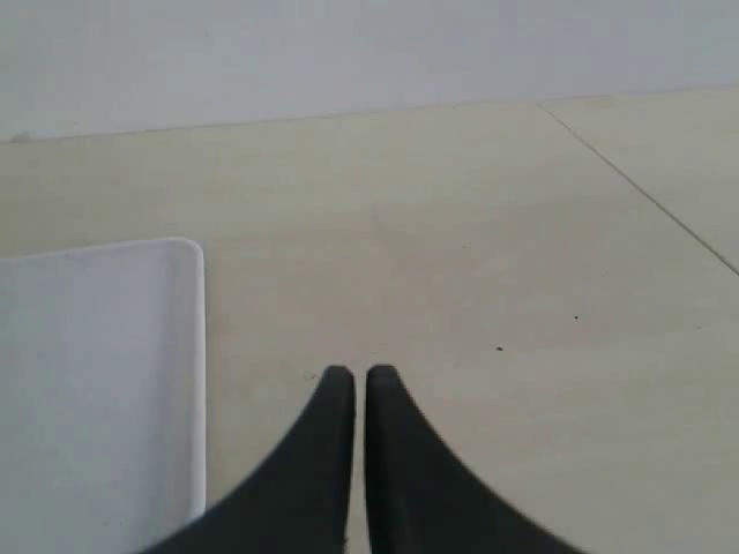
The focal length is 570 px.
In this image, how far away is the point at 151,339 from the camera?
383mm

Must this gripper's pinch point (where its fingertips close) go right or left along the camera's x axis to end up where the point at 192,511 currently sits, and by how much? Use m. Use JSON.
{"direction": "left", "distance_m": 0.086}

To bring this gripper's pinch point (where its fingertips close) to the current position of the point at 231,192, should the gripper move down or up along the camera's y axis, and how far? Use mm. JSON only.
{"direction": "up", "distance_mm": 90}

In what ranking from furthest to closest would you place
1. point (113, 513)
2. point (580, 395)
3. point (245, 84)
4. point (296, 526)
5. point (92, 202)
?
point (245, 84) > point (92, 202) > point (580, 395) > point (113, 513) > point (296, 526)

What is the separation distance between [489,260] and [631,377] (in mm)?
141

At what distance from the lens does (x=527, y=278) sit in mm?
437

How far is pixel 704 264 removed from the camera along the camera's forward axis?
450 mm

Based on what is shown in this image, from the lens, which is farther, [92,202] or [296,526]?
[92,202]

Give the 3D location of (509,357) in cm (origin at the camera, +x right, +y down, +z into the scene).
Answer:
(9.2, 6.8, 37.1)

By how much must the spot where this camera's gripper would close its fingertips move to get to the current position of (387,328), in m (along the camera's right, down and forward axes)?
(0.014, 0.021, 0.272)

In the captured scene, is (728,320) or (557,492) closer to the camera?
(557,492)

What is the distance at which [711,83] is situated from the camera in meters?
0.78

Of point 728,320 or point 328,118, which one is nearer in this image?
point 728,320

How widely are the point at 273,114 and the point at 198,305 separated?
1.135ft

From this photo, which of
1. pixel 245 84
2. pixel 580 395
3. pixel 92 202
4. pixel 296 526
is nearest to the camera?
pixel 296 526

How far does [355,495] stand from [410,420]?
21 mm

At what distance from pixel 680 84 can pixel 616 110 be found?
13.3 cm

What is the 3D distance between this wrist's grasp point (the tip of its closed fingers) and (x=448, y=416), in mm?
226

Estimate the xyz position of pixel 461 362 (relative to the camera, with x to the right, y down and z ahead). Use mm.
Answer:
(60, 71, 366)

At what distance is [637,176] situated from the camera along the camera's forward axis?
571 mm

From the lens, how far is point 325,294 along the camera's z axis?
0.42 metres

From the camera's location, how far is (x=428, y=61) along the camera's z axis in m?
0.68

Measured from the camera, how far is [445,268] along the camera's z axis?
0.45 metres

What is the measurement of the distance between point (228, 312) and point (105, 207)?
0.676 feet

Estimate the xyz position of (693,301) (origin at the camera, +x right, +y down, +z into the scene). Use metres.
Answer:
(0.234, 0.036, 0.414)

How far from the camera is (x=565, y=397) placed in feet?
1.12

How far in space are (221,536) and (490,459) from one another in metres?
0.27
